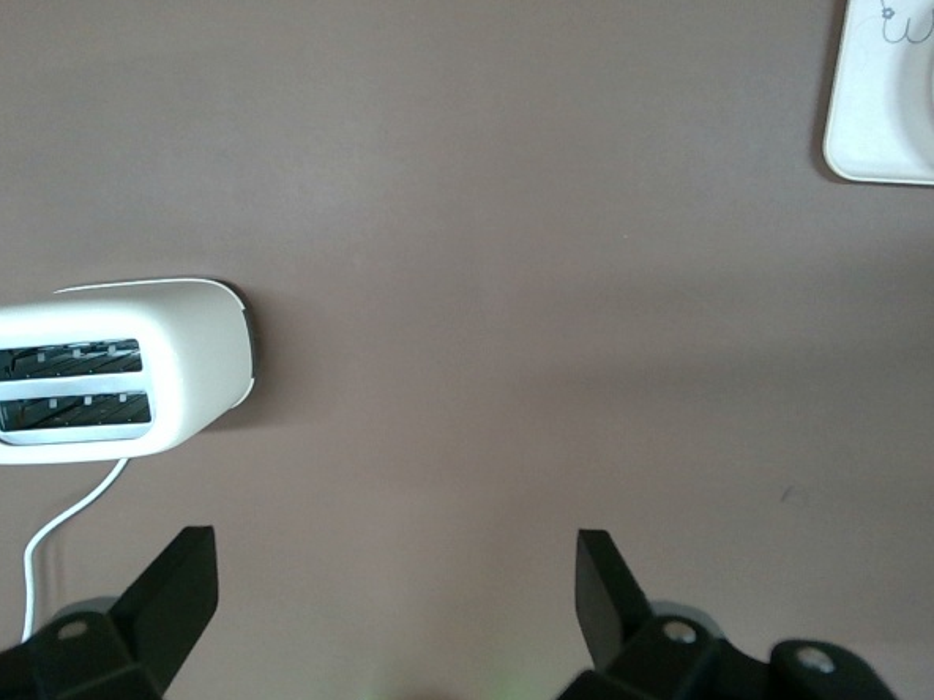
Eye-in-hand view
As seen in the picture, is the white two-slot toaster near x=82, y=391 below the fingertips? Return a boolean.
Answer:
false
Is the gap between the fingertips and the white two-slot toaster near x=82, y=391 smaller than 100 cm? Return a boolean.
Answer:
true
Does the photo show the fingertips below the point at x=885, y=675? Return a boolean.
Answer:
false
